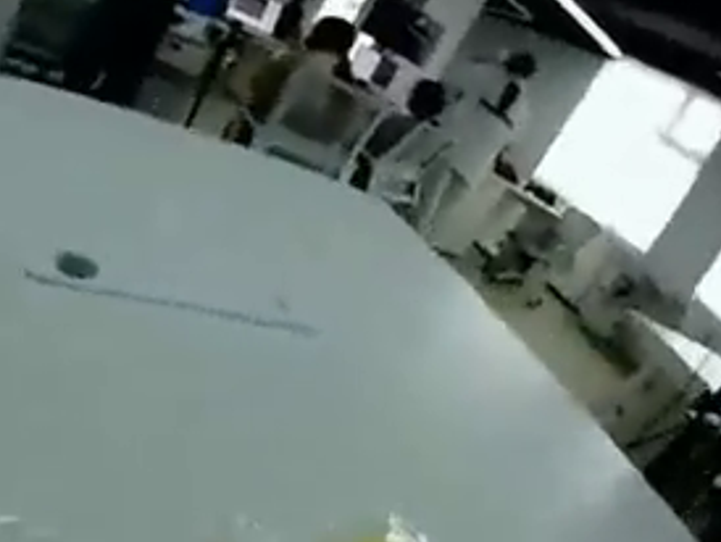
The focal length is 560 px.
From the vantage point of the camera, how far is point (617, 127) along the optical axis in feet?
17.14

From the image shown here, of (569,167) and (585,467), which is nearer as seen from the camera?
(585,467)

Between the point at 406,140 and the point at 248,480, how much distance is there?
297.3 centimetres

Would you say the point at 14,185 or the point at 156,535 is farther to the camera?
the point at 14,185

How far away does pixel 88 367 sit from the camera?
0.35 meters

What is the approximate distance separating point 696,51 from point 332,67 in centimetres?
349.0

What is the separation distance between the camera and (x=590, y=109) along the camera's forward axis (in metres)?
5.49

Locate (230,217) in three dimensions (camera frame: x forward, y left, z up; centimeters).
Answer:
(72.2, 17.1, 7.3)

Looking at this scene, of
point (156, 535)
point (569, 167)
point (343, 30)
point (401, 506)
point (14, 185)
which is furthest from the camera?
point (569, 167)

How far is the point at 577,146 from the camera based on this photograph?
5.50 meters

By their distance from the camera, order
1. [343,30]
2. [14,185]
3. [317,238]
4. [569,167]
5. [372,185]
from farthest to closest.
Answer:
[569,167] → [372,185] → [343,30] → [317,238] → [14,185]

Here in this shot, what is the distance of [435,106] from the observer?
3198 millimetres

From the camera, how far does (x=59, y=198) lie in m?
0.53

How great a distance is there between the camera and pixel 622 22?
14.877 feet

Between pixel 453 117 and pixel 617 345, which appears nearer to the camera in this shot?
pixel 453 117

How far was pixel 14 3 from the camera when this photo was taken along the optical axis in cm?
223.8

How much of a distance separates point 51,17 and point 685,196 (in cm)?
516.0

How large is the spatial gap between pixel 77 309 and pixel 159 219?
22.9cm

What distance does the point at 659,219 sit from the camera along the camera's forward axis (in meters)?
4.70

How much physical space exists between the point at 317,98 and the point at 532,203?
288.0 cm

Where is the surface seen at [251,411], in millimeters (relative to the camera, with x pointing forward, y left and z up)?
(404, 83, -104)

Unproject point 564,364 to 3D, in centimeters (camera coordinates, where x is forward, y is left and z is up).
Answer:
(372.7, -144.6, -63.7)

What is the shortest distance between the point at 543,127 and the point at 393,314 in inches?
225.90
